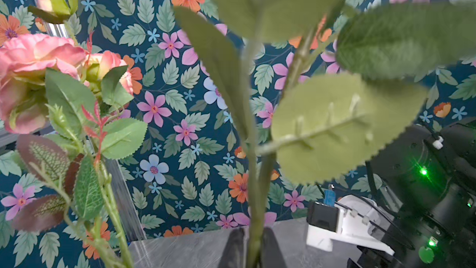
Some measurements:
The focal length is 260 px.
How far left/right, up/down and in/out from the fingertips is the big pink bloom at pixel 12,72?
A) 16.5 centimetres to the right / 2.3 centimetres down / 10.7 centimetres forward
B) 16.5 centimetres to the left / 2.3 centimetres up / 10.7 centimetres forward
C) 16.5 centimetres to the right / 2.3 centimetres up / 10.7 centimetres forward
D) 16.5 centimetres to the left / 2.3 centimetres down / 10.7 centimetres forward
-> B) 16.5 centimetres to the left / 2.3 centimetres up / 10.7 centimetres forward
